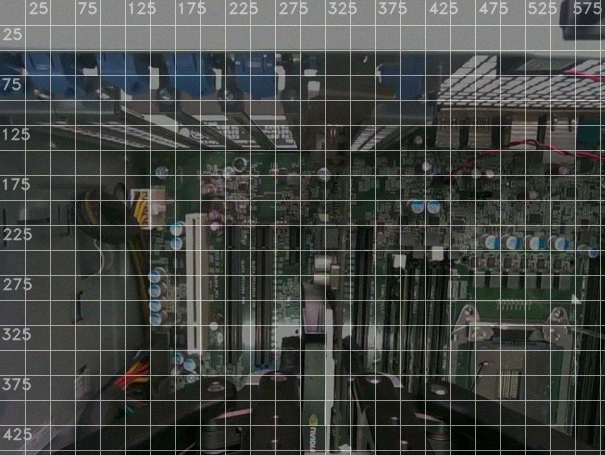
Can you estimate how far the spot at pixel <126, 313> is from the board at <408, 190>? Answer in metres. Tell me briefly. That's roughly 0.187 m.
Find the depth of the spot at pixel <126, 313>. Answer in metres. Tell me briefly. Approximately 0.225 m.
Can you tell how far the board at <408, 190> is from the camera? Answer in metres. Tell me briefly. It's about 0.227 m away.
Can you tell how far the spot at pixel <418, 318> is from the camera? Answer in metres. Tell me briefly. 0.233 m or so.
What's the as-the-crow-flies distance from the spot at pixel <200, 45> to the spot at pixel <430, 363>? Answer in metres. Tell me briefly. Around 0.226 m, point to point.
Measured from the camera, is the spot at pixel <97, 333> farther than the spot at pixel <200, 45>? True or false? True
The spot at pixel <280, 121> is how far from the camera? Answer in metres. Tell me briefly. Close to 0.137 m.
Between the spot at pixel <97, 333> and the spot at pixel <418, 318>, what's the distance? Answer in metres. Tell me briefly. Roughly 0.187 m.
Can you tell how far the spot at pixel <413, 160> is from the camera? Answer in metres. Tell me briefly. It's 0.225 m away.
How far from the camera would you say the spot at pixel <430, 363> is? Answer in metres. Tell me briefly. Roughly 0.236 m from the viewpoint.
